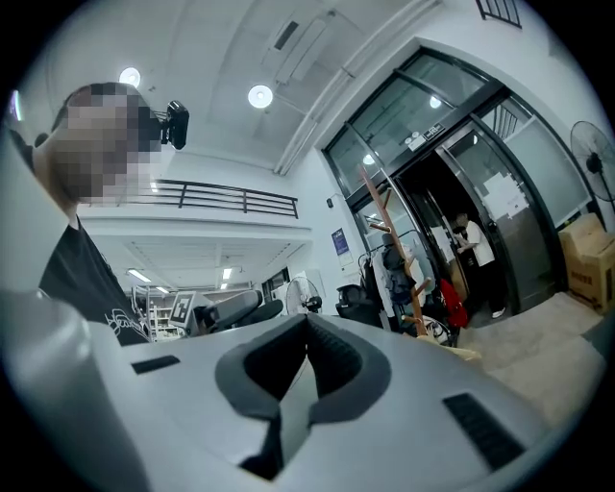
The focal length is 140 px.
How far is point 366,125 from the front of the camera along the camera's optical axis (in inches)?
94.16

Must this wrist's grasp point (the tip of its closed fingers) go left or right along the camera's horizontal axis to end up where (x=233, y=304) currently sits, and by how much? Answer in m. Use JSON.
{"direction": "left", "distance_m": 0.101}

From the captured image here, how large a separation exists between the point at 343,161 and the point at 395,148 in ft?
4.036

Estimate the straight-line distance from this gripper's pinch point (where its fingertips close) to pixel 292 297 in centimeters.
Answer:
313.5

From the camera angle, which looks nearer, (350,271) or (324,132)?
(350,271)

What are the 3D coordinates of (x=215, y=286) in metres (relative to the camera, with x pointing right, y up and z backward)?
(-3.724, -1.736, -5.183)

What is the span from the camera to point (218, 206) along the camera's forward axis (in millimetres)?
2381

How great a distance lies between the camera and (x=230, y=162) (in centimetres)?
320.1

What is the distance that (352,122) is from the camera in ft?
8.657

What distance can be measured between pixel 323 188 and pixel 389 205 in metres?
1.356

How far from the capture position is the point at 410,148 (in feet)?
5.348

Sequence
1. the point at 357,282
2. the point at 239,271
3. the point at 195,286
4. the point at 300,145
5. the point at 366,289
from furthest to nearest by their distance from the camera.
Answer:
the point at 195,286 > the point at 239,271 > the point at 300,145 > the point at 357,282 > the point at 366,289

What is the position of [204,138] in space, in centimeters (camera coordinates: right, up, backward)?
(-264.7, 269.3, -275.4)

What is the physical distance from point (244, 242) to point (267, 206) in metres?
0.956

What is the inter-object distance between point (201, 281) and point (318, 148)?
18.662 ft

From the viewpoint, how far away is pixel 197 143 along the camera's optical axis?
2759 mm

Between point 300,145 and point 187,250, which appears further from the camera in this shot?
point 300,145

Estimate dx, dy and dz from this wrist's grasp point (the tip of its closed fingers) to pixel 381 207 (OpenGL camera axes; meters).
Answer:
(0.333, 0.218, -0.490)

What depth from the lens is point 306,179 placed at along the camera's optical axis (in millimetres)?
3376

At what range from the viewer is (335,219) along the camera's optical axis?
8.574 feet

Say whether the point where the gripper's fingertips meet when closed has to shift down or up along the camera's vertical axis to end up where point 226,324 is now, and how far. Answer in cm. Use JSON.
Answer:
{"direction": "down", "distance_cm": 6.5}

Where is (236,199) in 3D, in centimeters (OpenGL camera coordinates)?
(-147.1, 92.8, -277.1)

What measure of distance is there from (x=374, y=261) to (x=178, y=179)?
3847 millimetres

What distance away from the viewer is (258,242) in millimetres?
2742

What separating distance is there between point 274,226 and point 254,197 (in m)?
0.859

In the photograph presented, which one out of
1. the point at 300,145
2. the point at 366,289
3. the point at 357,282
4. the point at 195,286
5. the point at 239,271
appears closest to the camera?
the point at 366,289

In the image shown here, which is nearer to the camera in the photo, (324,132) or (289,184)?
(324,132)
